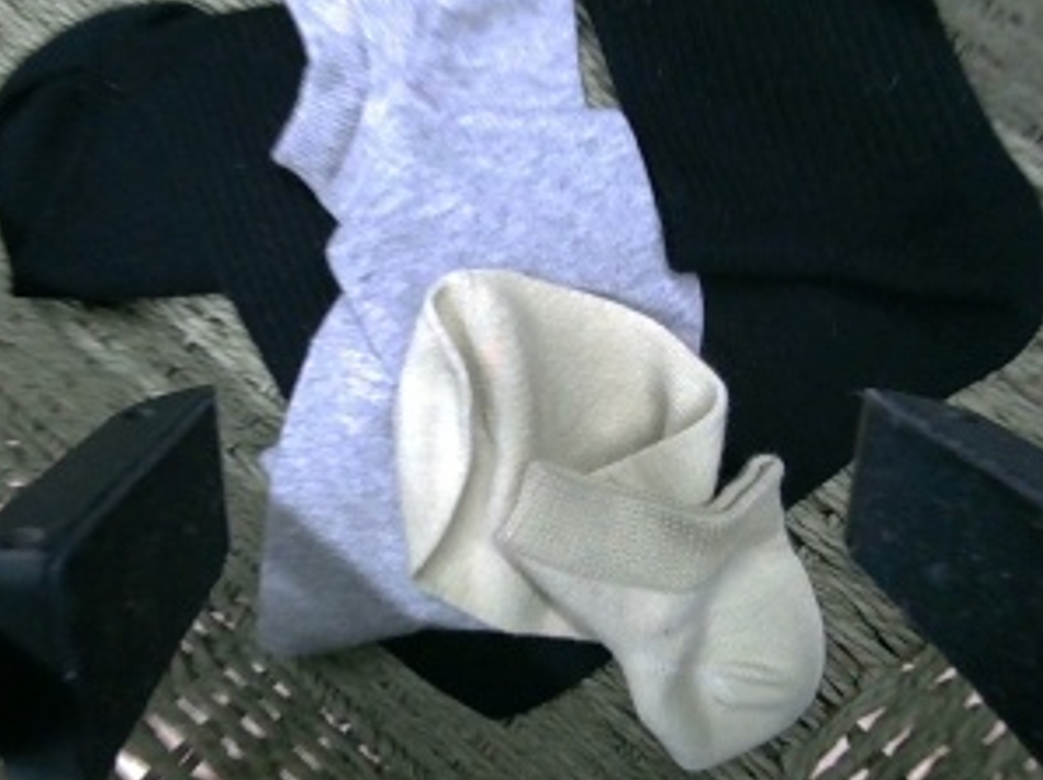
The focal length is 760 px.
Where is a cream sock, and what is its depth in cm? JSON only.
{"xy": [589, 484], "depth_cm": 15.5}
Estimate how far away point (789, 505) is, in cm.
18.2
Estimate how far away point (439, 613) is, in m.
0.176
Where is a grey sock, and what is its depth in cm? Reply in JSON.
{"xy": [467, 183], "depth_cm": 16.9}
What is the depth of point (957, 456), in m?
0.077
